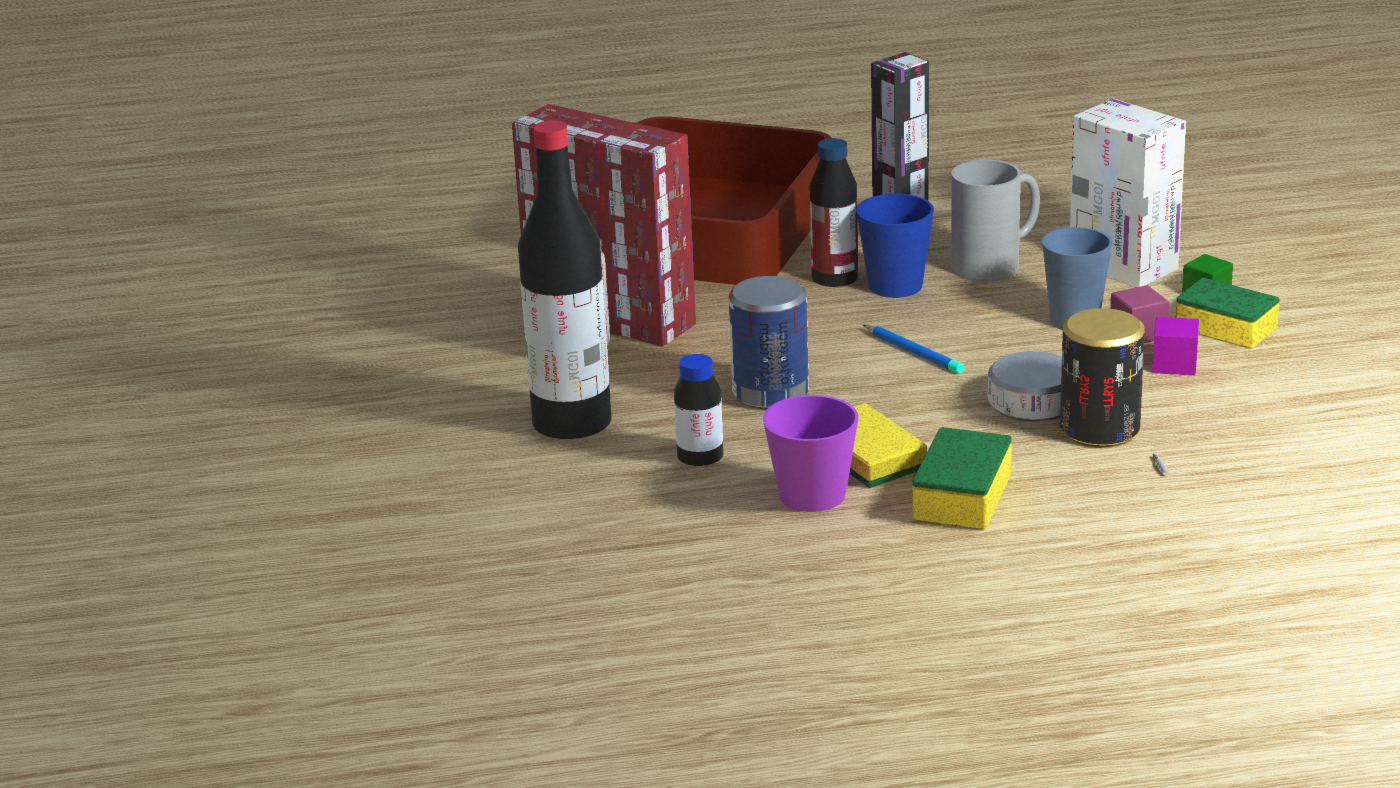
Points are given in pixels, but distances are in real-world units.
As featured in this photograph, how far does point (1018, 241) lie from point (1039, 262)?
0.151ft

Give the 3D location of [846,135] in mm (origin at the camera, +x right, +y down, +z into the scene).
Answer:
(175, -309, 3032)

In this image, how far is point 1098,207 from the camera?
2.633 meters

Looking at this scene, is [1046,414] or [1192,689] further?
[1046,414]

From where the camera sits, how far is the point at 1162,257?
2640 mm

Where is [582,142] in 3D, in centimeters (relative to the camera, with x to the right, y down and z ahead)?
(-11.6, -24.8, 250.4)

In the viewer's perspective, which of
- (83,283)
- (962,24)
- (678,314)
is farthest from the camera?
(962,24)

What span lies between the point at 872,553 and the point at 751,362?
29.1 centimetres

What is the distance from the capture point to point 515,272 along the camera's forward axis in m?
2.729

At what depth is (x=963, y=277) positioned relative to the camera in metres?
2.669

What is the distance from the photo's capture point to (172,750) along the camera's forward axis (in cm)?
197.8

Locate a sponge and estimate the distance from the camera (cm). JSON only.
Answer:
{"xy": [883, 449], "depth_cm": 230.1}

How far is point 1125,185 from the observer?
8.511 feet

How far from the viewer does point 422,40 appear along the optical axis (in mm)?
3387

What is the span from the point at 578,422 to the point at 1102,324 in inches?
19.49

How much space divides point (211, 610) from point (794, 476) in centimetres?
51.7

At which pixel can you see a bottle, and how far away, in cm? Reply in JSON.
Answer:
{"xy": [563, 300], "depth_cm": 232.8}

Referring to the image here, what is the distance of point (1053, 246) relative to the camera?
2.556 m

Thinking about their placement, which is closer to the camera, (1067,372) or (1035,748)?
(1035,748)
